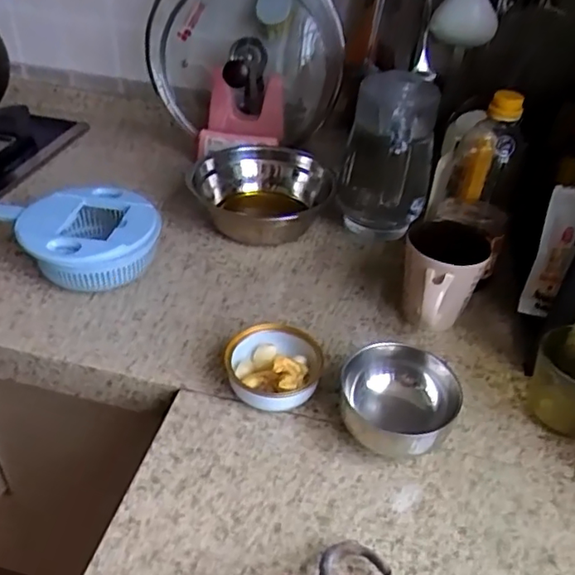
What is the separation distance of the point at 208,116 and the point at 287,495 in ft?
2.15

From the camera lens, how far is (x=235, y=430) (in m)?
0.57

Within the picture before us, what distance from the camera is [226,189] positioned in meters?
0.88

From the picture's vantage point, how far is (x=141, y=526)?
1.606ft

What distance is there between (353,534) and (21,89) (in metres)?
1.02

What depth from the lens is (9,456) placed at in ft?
3.06

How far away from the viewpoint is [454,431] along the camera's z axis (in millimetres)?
582

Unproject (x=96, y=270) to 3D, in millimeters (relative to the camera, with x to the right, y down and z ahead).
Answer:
(-218, -19, 668)

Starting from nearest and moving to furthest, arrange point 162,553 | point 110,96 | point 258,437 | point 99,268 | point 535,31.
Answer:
point 162,553
point 258,437
point 99,268
point 535,31
point 110,96

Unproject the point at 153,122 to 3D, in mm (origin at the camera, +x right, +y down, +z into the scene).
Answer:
(-238, -294, 1040)

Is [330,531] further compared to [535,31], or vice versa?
[535,31]

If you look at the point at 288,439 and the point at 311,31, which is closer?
the point at 288,439

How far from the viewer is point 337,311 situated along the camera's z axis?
0.73 metres

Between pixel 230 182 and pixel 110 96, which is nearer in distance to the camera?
pixel 230 182

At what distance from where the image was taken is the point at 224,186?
873mm

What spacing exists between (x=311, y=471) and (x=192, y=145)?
63.0cm

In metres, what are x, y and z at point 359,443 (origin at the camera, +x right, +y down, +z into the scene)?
(0.070, 0.150, 0.562)

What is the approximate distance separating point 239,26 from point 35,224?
46.0cm

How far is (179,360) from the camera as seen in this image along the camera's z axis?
63.9cm

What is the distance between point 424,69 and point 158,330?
0.54m

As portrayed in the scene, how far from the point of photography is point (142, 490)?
516mm

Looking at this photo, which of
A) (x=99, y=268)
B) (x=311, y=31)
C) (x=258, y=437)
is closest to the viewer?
(x=258, y=437)

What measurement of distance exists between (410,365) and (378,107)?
0.35 m
